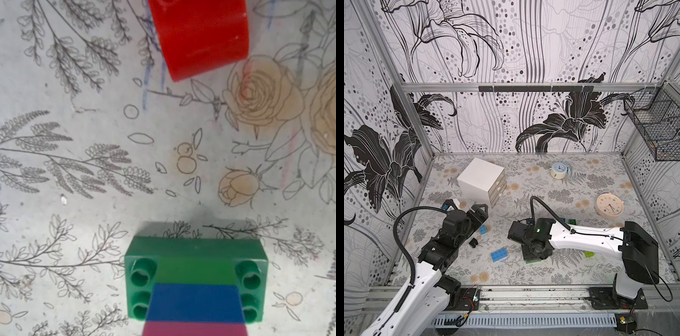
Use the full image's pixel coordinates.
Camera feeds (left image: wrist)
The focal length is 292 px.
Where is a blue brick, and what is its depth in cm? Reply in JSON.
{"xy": [193, 304], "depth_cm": 9.4}
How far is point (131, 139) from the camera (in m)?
0.131
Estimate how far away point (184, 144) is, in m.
0.131
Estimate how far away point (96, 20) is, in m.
0.116
